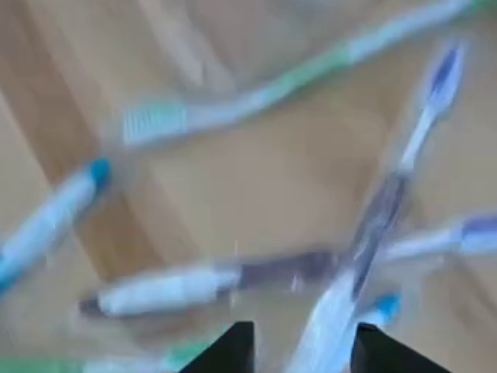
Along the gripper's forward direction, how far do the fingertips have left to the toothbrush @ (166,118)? 136 mm.
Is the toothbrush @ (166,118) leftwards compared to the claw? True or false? True.
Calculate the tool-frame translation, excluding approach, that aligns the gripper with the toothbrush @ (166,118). 53 mm to the left, then 38 mm up.
